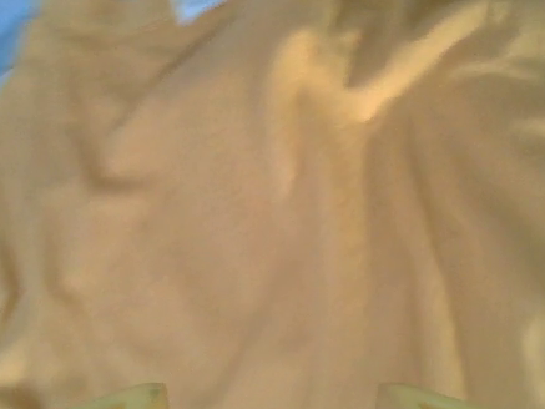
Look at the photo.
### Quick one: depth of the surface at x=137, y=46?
284 millimeters.

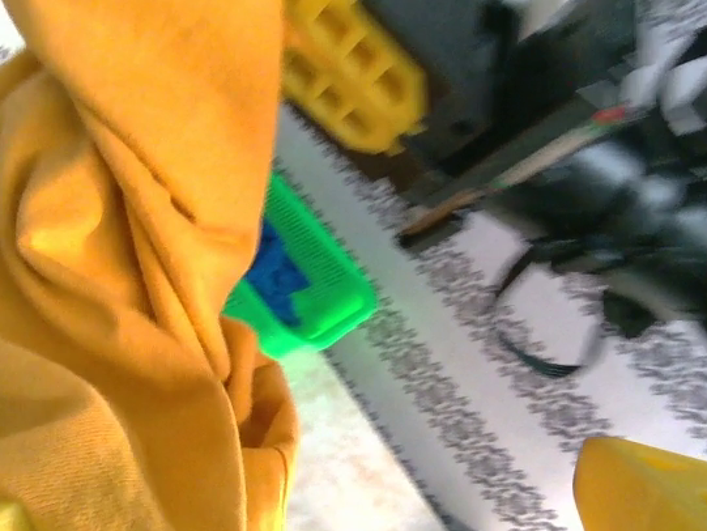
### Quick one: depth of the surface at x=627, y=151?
167 millimeters.

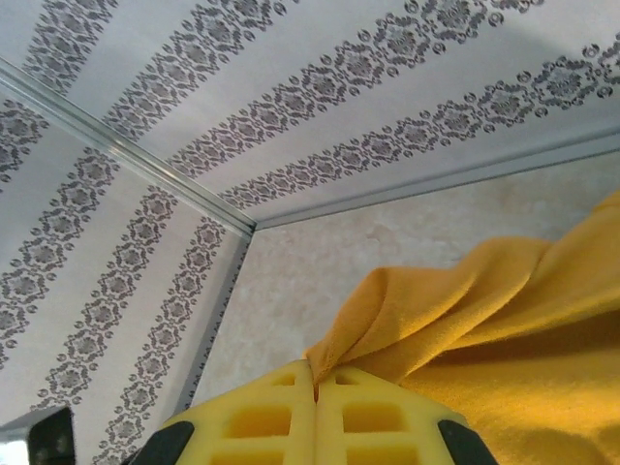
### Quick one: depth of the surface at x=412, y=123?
512 millimeters.

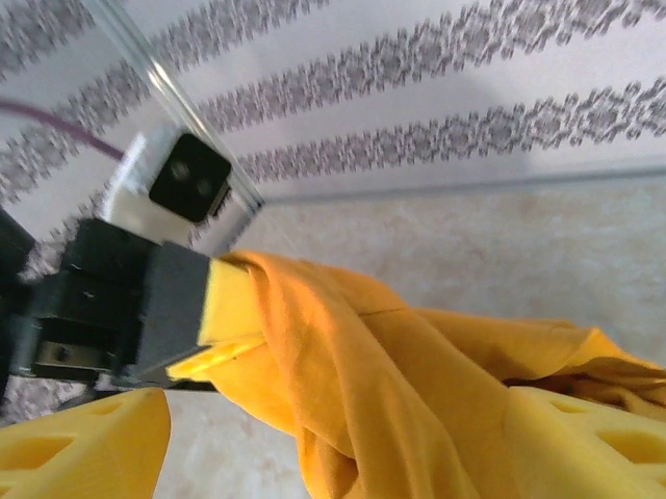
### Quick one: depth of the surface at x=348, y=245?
660 millimeters.

